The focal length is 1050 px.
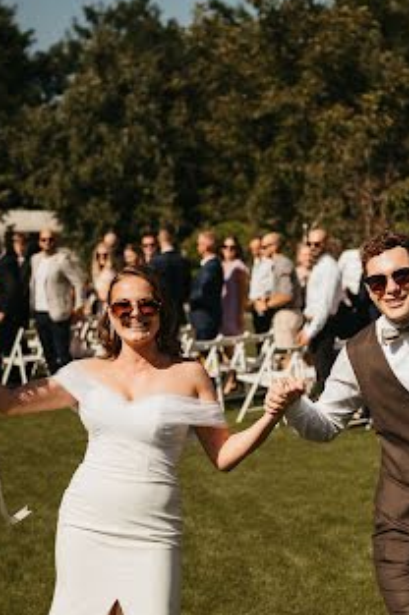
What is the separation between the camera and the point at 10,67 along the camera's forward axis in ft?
193

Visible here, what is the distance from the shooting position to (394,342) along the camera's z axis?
4.32 metres

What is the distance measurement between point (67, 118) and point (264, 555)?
35298 mm

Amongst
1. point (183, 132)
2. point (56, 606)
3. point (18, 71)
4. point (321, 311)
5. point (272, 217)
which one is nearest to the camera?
point (56, 606)

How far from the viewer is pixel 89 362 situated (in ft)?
15.4

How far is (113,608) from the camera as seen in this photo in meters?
4.31

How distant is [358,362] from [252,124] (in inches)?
1359

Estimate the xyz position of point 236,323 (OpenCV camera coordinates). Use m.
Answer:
(0.49, 0.24, 15.80)

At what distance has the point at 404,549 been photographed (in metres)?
4.25

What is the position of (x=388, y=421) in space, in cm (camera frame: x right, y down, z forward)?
(77, 48, 434)

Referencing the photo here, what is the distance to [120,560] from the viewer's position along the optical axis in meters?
4.30

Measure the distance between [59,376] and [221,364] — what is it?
11.8m

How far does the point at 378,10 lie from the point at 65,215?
1769 centimetres

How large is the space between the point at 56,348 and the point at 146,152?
27.3m

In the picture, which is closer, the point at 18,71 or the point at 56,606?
the point at 56,606

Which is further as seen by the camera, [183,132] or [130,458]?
[183,132]

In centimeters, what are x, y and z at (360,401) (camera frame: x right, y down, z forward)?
(69, 41, 458)

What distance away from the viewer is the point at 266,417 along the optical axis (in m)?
4.26

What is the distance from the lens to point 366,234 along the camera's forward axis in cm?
3434

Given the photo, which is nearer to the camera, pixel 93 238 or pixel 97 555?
pixel 97 555

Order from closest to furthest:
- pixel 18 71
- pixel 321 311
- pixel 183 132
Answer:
pixel 321 311 → pixel 183 132 → pixel 18 71

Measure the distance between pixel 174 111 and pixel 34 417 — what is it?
32879 millimetres

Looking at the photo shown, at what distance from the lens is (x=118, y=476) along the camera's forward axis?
171 inches
